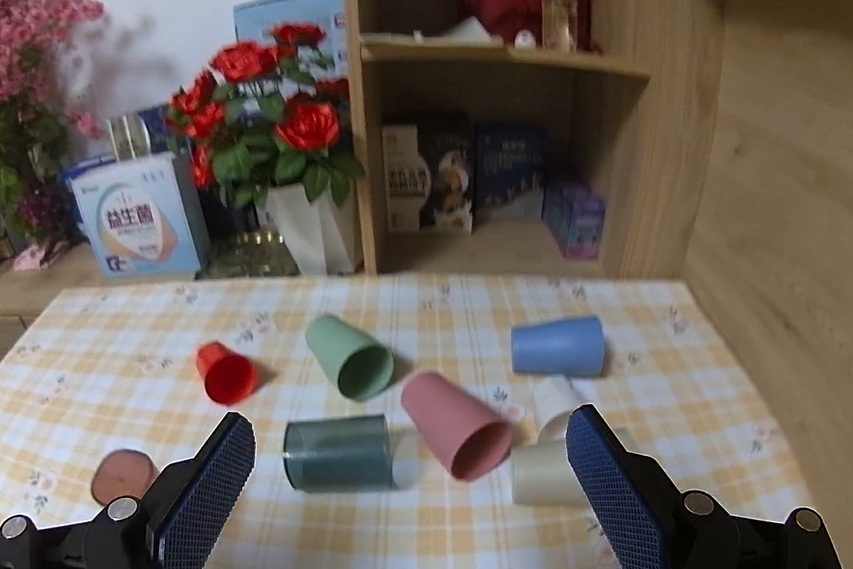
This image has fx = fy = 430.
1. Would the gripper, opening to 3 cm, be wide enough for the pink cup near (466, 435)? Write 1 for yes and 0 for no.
0
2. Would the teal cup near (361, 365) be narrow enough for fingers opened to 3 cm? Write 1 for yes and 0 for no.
0
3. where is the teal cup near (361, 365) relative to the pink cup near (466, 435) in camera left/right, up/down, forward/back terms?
left: 10.3 cm; up: 3.9 cm; forward: 14.8 cm
